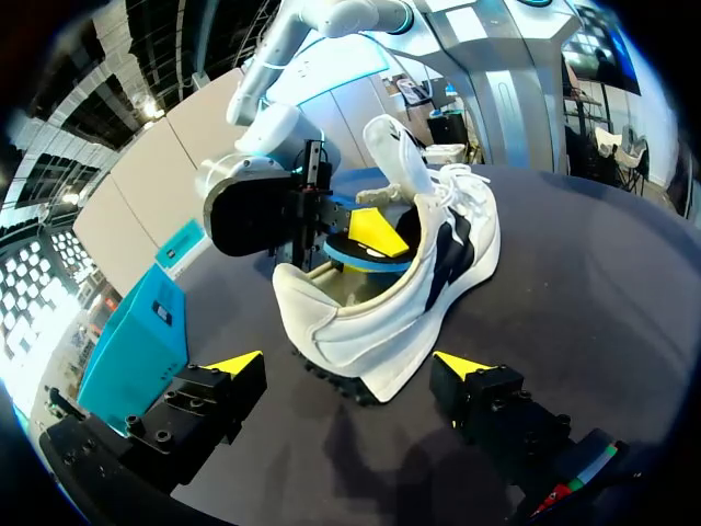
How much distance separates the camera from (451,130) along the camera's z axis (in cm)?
200.5

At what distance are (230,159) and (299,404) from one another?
0.294 meters

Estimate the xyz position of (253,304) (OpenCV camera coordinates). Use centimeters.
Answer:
(-15.7, 5.9, 35.7)

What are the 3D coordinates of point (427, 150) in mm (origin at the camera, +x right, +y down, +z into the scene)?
(845, -1257, 2144)

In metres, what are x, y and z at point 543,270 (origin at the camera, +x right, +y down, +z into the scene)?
(0.199, 0.002, 0.174)

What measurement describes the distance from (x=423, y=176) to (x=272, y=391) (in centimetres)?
24.8

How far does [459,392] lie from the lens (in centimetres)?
7.2

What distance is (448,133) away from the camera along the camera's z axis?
6.709ft

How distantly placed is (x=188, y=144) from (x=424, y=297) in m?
2.258

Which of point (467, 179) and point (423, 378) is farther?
point (467, 179)

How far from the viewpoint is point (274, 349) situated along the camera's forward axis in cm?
26.2

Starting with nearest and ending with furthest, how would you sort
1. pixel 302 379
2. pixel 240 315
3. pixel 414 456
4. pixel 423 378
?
pixel 414 456
pixel 423 378
pixel 302 379
pixel 240 315

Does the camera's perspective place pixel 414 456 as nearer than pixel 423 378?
Yes

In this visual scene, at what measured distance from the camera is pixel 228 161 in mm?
242

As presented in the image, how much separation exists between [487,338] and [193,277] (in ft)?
2.588

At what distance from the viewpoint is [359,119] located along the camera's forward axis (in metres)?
2.305

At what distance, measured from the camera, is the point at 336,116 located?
2157 millimetres

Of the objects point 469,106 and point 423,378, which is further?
point 469,106

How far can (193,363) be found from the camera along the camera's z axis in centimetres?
30.6

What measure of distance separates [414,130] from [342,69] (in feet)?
4.763

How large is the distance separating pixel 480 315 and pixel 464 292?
32 millimetres

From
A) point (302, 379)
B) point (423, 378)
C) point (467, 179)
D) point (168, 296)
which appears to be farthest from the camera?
point (168, 296)

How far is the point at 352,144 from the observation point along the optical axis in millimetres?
2385
